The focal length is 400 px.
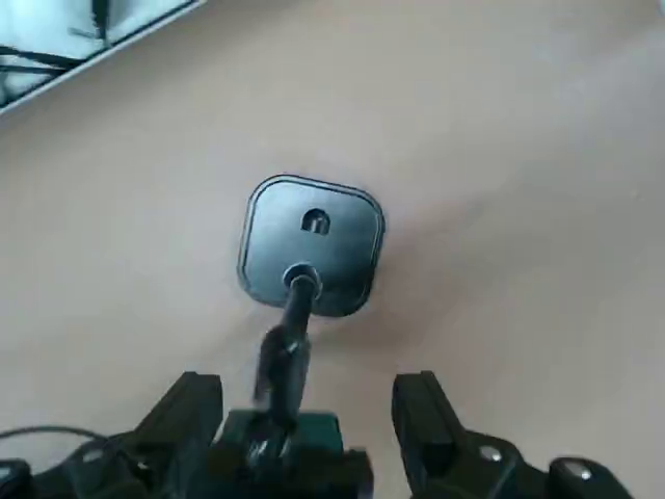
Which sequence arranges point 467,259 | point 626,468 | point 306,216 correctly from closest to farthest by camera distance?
1. point 306,216
2. point 467,259
3. point 626,468

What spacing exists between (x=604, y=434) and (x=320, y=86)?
449mm

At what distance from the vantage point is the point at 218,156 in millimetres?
372

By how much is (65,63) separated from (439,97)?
344 mm

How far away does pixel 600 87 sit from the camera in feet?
1.243

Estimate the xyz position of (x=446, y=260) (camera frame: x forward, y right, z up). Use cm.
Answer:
(38.9, 10.7, -0.6)

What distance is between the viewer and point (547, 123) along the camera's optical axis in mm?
380

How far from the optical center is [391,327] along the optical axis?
393 millimetres

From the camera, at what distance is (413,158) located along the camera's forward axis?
1.243 feet

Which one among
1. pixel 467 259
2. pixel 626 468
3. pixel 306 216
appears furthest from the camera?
pixel 626 468

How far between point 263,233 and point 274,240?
0.040ft

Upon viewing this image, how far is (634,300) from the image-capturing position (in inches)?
15.69

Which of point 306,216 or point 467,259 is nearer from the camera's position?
point 306,216

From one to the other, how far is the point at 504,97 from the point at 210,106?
27.5 cm

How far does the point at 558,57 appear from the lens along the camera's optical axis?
375 mm

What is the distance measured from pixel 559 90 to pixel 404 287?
237mm

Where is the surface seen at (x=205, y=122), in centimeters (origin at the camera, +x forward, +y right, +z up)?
(36.9, -12.0, 12.1)

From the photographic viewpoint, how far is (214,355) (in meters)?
0.389

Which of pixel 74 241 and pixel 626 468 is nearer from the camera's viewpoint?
pixel 74 241

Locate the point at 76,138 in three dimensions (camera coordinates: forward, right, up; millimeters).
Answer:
(366, -239, 106)

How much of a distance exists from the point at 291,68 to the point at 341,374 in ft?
0.967

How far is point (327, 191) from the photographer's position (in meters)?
0.359

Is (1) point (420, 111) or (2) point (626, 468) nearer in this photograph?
(1) point (420, 111)
